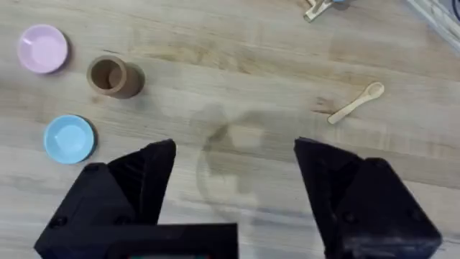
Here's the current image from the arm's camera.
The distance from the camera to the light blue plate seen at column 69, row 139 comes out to 43 centimeters.
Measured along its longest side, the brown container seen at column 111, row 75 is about 8 centimeters.
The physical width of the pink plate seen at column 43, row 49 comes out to 8 centimeters.
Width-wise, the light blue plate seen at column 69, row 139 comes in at 8 centimeters.
